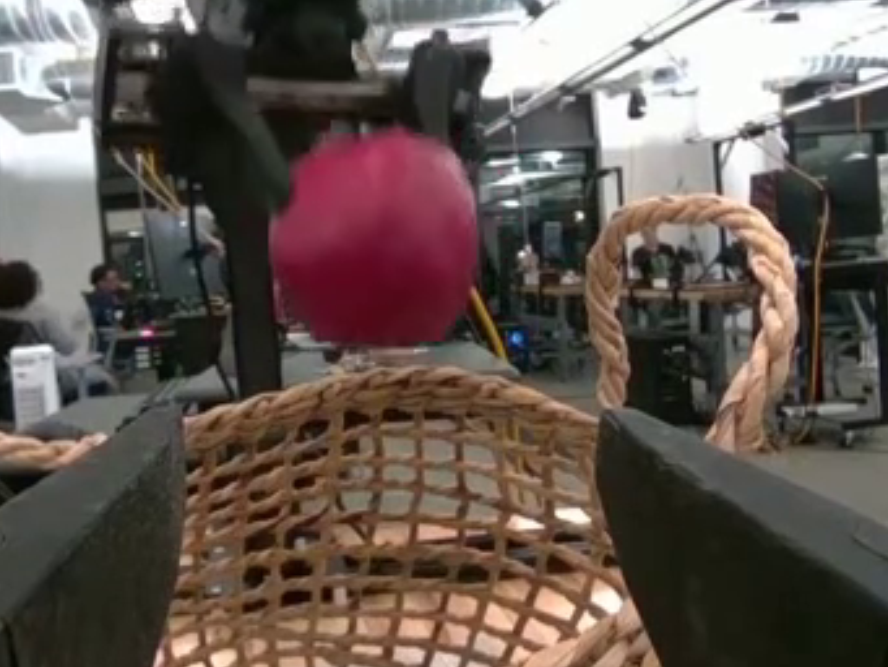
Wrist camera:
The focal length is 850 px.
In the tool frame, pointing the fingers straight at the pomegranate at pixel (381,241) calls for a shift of 9 mm to the right and 33 mm down.
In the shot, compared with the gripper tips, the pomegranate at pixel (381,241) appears higher.
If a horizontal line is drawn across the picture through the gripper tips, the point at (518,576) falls below it.
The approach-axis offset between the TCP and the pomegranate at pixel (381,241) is 199 mm.
